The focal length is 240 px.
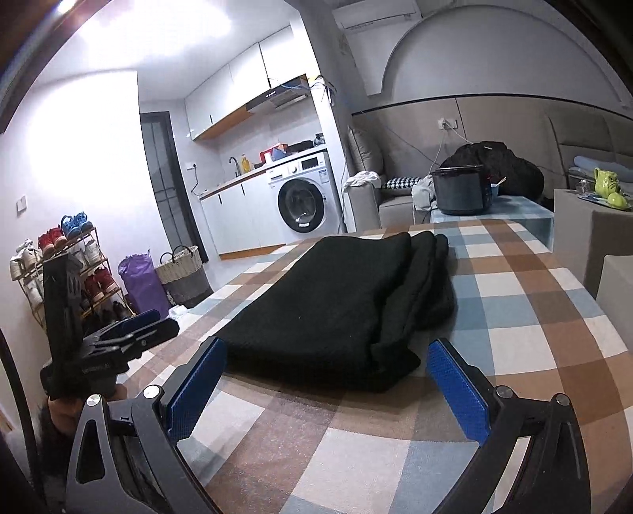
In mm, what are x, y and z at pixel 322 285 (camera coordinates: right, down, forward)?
(-4, 15, 298)

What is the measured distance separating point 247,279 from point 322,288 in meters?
0.297

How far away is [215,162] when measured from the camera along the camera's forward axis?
10.098ft

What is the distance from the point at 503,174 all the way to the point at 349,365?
1.534 m

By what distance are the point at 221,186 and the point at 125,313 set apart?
2019 millimetres

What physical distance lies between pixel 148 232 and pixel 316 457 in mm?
2463

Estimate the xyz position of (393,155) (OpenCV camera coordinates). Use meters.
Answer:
(0.870, -1.512, 2.777)

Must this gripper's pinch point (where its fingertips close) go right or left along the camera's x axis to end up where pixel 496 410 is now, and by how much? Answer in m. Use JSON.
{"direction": "right", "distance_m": 0.054}

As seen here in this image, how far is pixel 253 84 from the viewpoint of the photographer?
227.2 centimetres

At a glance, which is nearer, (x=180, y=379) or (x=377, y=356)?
(x=180, y=379)

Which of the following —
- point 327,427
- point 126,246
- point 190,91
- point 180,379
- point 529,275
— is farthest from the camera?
point 190,91

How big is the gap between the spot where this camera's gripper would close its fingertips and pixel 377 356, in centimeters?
4.9

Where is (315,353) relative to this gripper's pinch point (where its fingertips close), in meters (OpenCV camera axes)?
(-0.008, 0.024, 0.047)

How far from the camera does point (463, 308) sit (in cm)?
23.4

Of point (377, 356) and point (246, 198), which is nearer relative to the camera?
point (377, 356)

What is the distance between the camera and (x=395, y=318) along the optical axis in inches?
7.96

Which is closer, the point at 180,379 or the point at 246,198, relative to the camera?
the point at 180,379

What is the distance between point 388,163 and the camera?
2.858 m

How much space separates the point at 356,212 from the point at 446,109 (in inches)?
76.49

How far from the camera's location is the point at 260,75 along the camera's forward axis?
2.202 metres

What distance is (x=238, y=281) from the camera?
21.17 inches

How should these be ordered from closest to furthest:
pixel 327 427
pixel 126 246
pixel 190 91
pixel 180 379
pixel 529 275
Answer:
1. pixel 180 379
2. pixel 327 427
3. pixel 529 275
4. pixel 126 246
5. pixel 190 91

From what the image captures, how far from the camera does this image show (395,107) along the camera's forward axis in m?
2.477

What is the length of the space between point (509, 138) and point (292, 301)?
2.877m

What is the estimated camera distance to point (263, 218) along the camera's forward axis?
2.658 metres

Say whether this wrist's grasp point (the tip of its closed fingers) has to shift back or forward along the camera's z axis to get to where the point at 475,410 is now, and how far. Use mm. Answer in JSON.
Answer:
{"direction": "back", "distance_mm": 69}

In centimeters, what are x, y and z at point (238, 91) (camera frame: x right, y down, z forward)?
(-113.1, -236.3, 234.7)
